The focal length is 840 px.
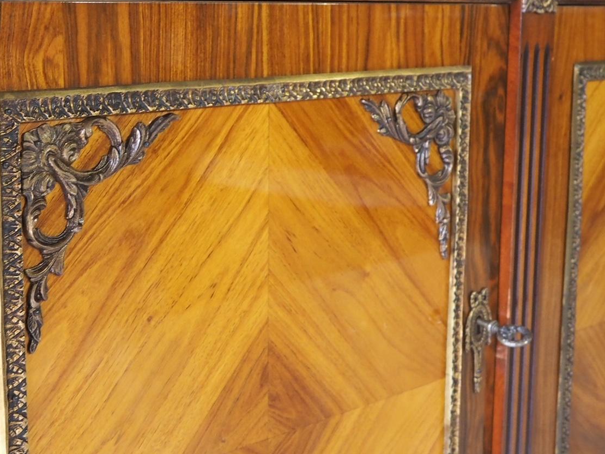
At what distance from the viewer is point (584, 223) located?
2.02 ft

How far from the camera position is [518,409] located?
0.59m

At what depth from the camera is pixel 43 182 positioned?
0.35 metres

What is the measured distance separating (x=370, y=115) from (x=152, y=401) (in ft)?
0.63

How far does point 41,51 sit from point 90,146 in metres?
0.05

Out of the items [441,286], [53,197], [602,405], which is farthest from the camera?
[602,405]

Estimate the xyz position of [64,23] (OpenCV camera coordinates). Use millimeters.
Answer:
(-102, -87, 347)

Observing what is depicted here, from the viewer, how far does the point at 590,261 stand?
0.63 m

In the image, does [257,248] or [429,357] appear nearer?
[257,248]

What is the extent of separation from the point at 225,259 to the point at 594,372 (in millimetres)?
350

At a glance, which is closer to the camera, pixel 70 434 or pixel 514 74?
pixel 70 434

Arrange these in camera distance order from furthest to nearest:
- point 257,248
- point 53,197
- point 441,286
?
point 441,286 → point 257,248 → point 53,197

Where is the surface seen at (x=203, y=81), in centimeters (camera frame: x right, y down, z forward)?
(-5, -7, 40)

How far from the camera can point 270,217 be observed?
1.44 feet

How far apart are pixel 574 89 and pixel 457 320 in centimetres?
18

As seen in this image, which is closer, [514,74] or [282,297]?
[282,297]

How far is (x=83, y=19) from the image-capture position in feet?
1.16

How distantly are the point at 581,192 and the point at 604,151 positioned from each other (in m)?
0.04

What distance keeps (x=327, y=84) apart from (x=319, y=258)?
0.09 m

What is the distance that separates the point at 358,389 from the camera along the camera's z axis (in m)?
0.50

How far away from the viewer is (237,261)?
1.42ft

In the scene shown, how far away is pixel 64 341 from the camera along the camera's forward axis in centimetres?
38

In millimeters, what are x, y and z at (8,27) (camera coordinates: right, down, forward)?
(-120, -82, 332)
